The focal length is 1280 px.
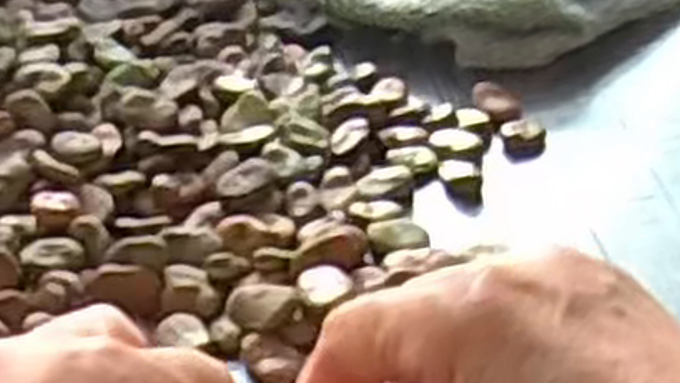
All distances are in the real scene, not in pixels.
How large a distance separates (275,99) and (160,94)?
0.133ft

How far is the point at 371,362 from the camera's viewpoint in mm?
289

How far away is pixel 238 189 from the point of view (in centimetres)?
41.2

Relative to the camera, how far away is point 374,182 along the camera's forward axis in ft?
1.387

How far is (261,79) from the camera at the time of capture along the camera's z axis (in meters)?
0.465

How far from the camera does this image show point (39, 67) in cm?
44.7

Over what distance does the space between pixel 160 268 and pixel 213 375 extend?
3.97 inches

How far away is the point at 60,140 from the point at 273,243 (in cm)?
8.3

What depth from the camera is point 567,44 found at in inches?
18.82

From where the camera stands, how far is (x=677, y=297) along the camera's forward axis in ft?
1.251

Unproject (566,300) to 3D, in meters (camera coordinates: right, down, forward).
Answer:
(0.048, 0.023, 0.272)

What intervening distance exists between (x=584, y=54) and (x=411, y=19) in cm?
7.0

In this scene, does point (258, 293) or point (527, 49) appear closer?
point (258, 293)

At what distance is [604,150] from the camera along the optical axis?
0.453m

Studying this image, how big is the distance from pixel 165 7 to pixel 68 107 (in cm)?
9.1

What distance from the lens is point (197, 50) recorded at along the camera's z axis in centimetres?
47.9

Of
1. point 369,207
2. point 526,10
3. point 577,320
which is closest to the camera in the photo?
point 577,320

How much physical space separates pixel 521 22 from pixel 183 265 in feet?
0.541

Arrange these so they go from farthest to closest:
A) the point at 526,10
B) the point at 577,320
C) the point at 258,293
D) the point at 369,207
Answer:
the point at 526,10 → the point at 369,207 → the point at 258,293 → the point at 577,320

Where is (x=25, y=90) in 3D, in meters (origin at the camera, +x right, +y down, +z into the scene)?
(-0.105, -0.034, 0.436)

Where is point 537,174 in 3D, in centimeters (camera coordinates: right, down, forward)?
(6.9, -0.6, 44.0)

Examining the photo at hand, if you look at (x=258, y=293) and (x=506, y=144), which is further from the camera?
(x=506, y=144)

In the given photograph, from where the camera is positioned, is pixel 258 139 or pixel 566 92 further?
pixel 566 92
